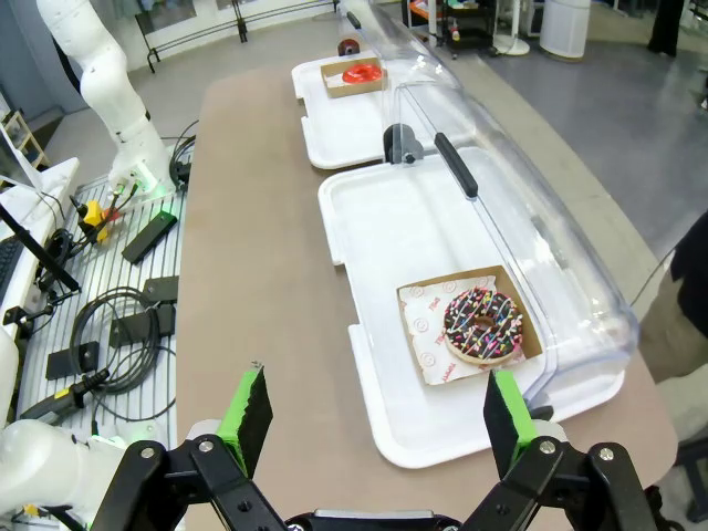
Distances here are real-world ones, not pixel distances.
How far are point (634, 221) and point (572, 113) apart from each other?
3.134 feet

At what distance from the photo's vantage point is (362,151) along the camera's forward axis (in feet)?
2.283

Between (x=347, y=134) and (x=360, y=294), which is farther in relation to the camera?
(x=347, y=134)

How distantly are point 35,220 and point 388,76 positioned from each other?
3.369 ft

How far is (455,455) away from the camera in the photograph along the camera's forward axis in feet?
1.218

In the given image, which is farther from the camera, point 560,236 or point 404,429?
point 404,429

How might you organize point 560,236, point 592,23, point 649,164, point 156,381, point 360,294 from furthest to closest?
point 592,23, point 649,164, point 156,381, point 360,294, point 560,236

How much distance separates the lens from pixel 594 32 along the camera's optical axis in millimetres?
3046

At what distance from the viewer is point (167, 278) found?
76.7 centimetres

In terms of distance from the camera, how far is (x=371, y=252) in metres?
0.560

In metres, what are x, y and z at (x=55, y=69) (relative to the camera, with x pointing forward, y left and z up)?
(3.028, 3.202, 2.196)

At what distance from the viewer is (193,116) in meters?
2.596

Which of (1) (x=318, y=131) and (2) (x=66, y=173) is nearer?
(1) (x=318, y=131)

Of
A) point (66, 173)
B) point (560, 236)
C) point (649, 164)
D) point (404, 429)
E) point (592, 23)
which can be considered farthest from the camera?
point (592, 23)

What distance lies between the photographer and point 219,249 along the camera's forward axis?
60.9cm

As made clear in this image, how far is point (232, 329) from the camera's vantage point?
1.708 ft

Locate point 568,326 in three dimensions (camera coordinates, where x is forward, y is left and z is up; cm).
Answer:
(28.2, -16.7, -4.1)

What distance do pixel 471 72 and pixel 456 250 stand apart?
2.575 m

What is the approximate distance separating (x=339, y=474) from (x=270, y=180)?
500mm

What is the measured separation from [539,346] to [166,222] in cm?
81.5

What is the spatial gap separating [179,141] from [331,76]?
1.680ft

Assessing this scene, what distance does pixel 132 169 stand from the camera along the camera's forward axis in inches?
35.12

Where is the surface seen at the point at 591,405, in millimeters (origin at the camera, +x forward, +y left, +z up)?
(377, -263, -146)
